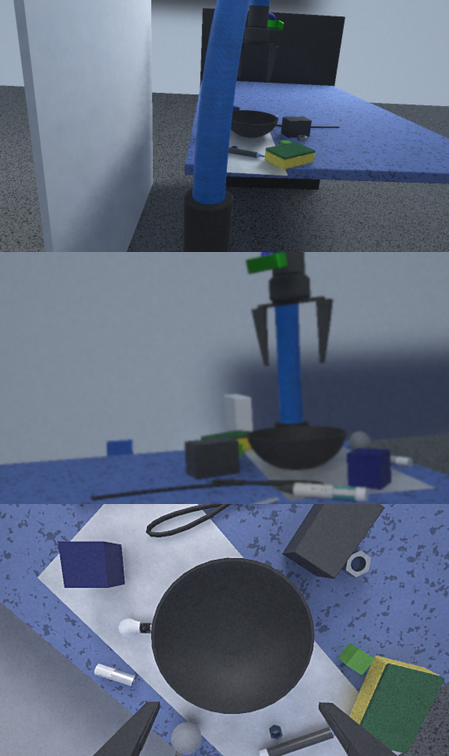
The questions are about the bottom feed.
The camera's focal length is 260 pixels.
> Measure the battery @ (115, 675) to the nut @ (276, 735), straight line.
About 9.1 inches.
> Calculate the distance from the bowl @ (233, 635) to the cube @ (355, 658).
They're about 5.9 inches apart.
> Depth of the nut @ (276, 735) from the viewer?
The camera is 14.3 inches from the nut @ (276, 735).
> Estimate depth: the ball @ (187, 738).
That's 12.9 inches.
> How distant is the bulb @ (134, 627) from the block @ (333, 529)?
Somewhere around 9.4 inches.
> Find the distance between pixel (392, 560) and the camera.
Close to 12.1 inches.
